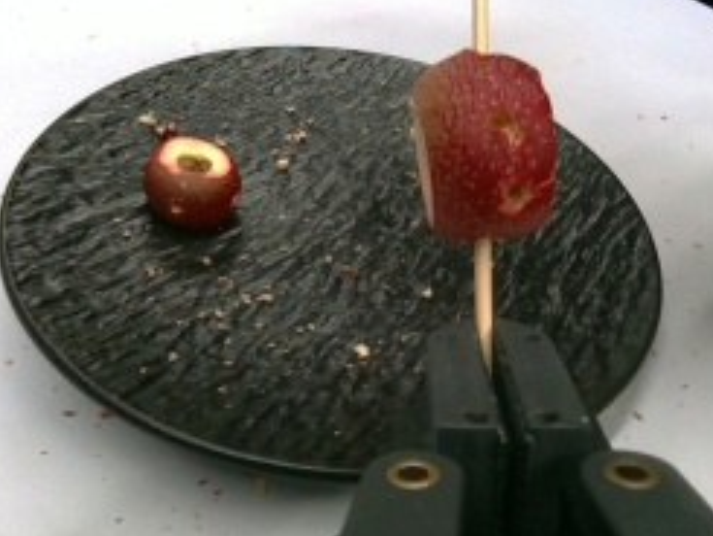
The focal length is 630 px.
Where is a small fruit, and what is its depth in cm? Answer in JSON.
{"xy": [190, 179], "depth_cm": 19.6}
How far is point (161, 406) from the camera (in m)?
0.149
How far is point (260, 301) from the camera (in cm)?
19.0
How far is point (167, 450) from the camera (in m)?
0.165
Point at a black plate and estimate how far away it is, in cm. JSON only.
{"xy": [205, 327], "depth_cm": 17.6}
